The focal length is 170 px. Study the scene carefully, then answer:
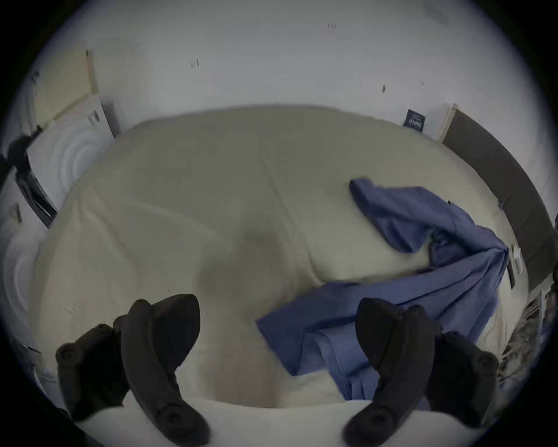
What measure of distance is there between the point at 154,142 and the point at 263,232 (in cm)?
51.6

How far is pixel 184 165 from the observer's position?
0.969ft

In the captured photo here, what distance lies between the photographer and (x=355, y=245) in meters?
0.196

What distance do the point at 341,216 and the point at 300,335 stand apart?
16.2 cm

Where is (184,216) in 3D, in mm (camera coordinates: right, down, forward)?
(-138, -10, 213)

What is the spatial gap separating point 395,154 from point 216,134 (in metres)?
0.520

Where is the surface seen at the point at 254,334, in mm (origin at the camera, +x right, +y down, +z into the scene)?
(-24, 106, 134)

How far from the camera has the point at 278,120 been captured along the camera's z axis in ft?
1.567

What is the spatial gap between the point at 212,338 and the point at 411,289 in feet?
0.767

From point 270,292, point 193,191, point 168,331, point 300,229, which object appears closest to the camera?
point 168,331

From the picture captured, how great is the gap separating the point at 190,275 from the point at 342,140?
1.506 feet

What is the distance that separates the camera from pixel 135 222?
0.667 ft

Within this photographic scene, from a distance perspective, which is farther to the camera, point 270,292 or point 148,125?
point 148,125

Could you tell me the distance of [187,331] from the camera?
69 mm

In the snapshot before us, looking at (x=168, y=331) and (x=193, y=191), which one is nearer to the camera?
(x=168, y=331)

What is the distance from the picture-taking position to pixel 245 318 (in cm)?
14.3

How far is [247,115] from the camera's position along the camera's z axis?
0.520 meters

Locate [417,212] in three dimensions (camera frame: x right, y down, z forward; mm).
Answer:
(246, -21, 227)

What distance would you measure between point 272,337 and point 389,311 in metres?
0.112

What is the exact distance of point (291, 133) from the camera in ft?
1.316

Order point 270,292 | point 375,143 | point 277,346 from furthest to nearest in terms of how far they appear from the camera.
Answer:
point 375,143, point 270,292, point 277,346

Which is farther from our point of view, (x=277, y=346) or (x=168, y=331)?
(x=277, y=346)

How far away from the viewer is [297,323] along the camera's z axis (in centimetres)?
13.4
